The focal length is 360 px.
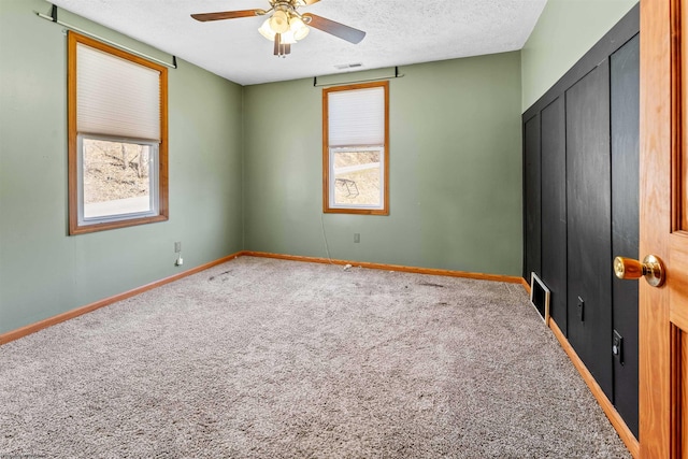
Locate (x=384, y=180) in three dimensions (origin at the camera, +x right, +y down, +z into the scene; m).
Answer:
(0.52, -0.63, 4.60)

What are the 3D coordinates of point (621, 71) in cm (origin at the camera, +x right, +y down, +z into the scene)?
(122, -69, 158)

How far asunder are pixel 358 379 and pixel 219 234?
3.51 m

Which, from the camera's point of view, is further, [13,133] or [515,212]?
[515,212]

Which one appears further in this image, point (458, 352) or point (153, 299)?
point (153, 299)

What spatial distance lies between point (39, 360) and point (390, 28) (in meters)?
3.76

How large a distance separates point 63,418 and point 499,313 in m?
3.02

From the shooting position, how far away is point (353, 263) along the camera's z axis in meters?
4.85

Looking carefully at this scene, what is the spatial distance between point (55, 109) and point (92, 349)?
195 centimetres

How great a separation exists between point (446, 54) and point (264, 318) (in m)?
3.41

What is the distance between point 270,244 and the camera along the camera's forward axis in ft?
17.5

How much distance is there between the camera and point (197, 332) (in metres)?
2.73

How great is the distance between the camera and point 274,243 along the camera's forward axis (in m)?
5.30

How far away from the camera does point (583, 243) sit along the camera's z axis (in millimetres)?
2098

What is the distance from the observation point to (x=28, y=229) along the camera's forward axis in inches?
108

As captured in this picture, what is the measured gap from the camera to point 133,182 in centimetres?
379

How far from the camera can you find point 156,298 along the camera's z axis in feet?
11.6

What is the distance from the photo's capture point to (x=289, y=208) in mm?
5156

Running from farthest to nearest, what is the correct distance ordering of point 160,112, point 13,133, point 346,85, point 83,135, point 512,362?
point 346,85 → point 160,112 → point 83,135 → point 13,133 → point 512,362

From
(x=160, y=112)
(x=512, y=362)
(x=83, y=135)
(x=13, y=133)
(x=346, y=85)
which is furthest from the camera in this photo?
(x=346, y=85)

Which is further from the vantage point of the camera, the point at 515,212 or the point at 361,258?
the point at 361,258

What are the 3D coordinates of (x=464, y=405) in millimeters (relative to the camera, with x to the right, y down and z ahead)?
(608, 886, 1802)

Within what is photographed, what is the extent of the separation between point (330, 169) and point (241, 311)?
2.43 meters
